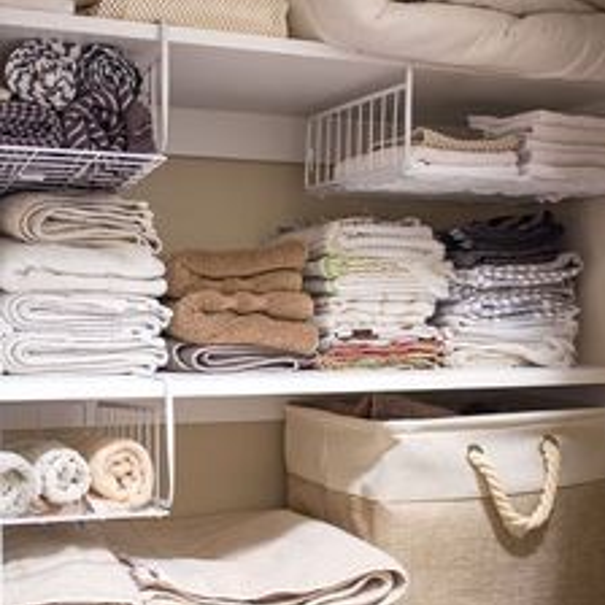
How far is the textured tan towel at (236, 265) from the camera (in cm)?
146.5
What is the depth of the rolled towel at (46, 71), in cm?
125.5
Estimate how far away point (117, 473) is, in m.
1.27
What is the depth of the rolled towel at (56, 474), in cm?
122.0
